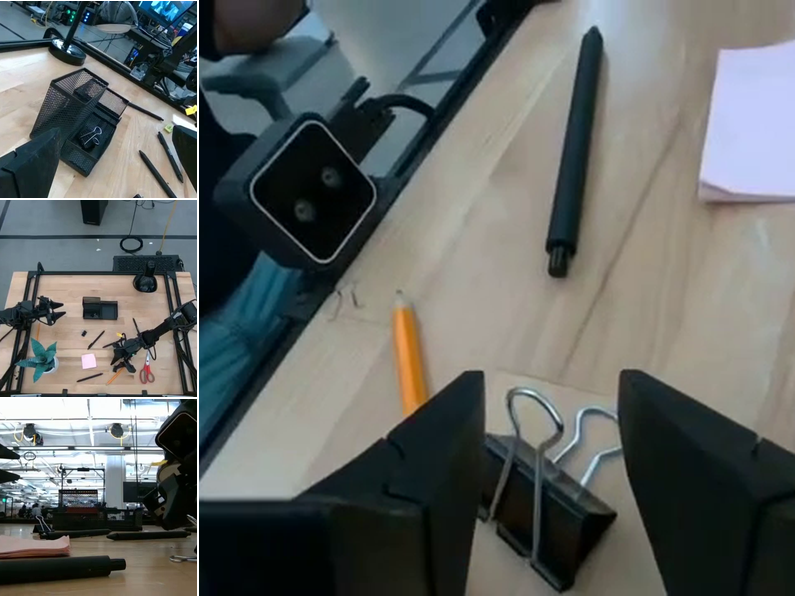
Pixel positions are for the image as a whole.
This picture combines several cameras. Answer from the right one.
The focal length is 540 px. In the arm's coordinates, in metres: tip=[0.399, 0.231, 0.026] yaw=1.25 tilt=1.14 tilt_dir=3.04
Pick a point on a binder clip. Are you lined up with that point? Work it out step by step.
Binder clip: pixel (546, 499)
Spot straight below the gripper: (595, 456)
Error right in the picture ≈ -0.010 m
Error up in the picture ≈ -0.012 m
Picture right, in the arm's axes = (cos(yaw), sin(yaw)) = (cos(1.25), sin(1.25)) = (0.315, 0.949)
Picture up, in the arm's axes = (-sin(yaw), cos(yaw)) = (-0.949, 0.315)
Move = error right · picture right + error up · picture up = -0.010 · (0.315, 0.949) + (-0.012) · (-0.949, 0.315) = (0.008, -0.013) m
Target = tip + move = (0.399, 0.231) + (0.008, -0.013) = (0.407, 0.218) m
Distance to move = √(0.008² + (-0.013)²) = 0.015 m
Lined up (within 0.02 m)? 0.015 < 0.02, so yes
